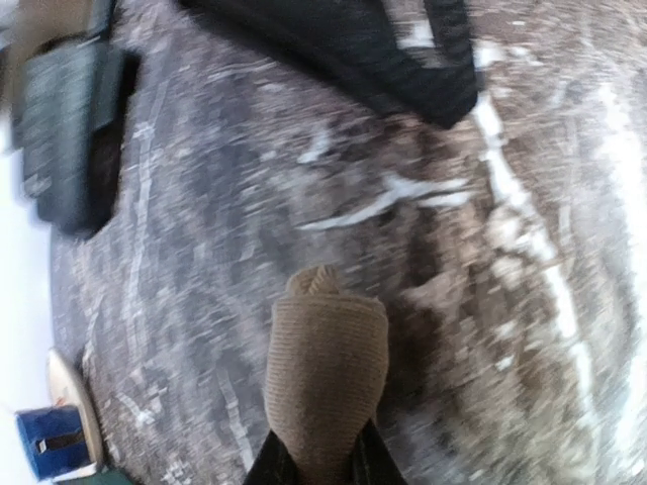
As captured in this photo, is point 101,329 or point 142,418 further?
point 101,329

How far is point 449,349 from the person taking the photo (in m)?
0.113

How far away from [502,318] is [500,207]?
0.122 ft

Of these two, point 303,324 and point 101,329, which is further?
point 101,329

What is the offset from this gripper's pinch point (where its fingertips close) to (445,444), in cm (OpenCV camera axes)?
(4.7, 2.4, 2.0)

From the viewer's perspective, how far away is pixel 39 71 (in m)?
0.054

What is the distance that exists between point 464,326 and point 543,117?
0.078m

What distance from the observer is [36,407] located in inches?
16.08

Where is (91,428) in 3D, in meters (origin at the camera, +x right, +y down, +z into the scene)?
(-0.248, 0.205, 0.292)

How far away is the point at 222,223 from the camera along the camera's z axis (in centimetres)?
18.3

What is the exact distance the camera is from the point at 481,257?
4.27 inches

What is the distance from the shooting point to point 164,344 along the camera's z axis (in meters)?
0.218

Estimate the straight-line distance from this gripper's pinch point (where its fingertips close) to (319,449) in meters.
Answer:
0.025

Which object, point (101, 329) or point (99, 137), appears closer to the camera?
point (99, 137)

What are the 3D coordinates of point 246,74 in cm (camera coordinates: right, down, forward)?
(-3.9, -9.7, 18.0)

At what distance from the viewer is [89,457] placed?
0.969ft

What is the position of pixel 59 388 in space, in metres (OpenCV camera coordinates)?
(-0.372, 0.210, 0.379)

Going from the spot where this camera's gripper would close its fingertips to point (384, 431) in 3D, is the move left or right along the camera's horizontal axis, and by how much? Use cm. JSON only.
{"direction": "right", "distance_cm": 2.6}

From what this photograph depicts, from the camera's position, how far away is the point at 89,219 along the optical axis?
0.253 ft

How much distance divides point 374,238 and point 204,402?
14.7 cm

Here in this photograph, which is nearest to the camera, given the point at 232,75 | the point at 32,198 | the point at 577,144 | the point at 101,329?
the point at 32,198

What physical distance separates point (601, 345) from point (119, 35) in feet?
1.658

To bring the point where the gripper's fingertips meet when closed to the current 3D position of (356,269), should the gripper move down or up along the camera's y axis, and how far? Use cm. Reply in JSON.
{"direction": "up", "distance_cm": 4.2}

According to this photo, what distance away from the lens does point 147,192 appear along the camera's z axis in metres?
0.238

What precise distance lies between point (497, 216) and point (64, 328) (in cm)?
51.6

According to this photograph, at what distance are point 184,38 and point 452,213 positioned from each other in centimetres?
24.1

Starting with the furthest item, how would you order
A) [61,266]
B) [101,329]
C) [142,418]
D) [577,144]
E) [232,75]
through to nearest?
[61,266]
[101,329]
[142,418]
[232,75]
[577,144]
